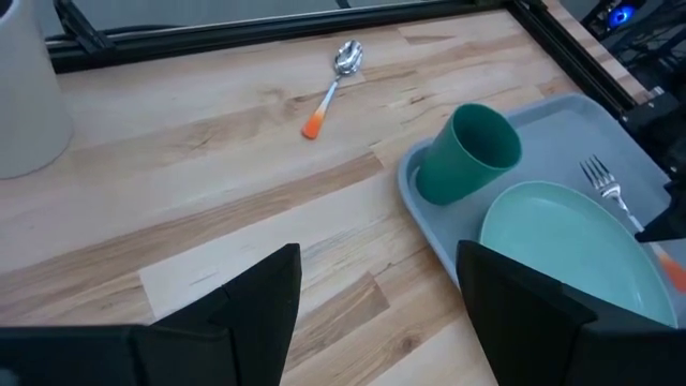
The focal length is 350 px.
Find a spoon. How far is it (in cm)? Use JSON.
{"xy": [348, 58], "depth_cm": 46.0}
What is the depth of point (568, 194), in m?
0.43
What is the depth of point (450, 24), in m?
0.60
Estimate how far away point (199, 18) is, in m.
0.45
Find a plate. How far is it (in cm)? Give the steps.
Position in the image: (549, 228)
Edge pixels: (493, 202), (660, 278)
Size in pixels = √((660 − 493)² + (278 − 202)²) = 183 px
Physical size ≈ 22.4 cm
Distance from the camera = focal length × physical size ÷ size in pixels = 350 × 22.4 ÷ 183 = 42.8 cm
